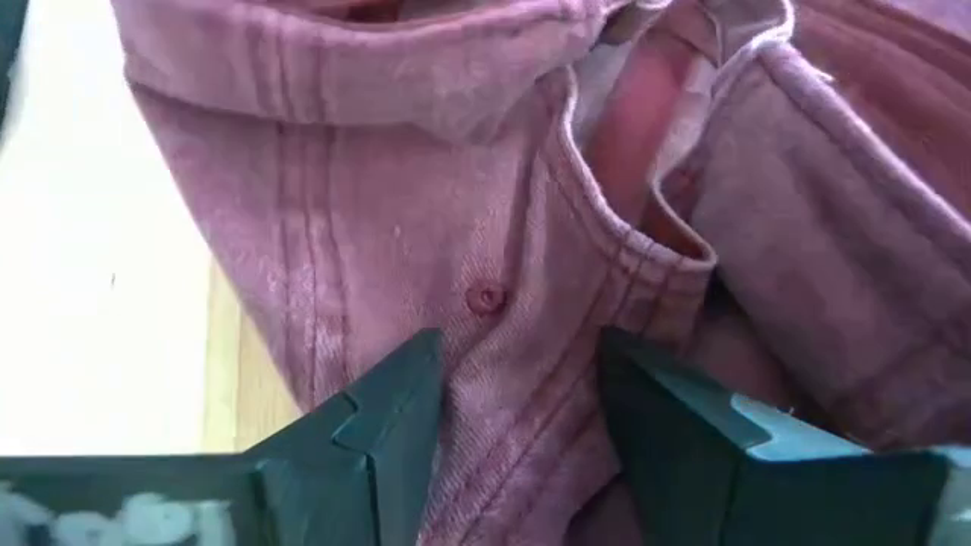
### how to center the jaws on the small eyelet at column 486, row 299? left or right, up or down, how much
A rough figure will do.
left 10mm and up 13mm

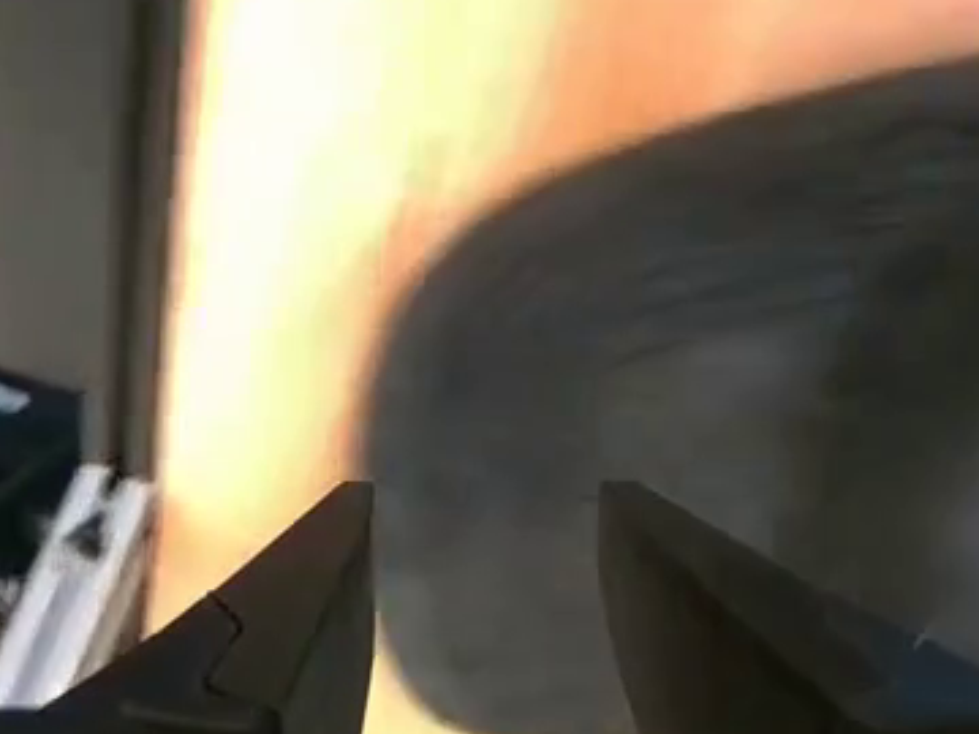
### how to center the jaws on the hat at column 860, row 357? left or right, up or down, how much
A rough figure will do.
right 72mm and up 3mm

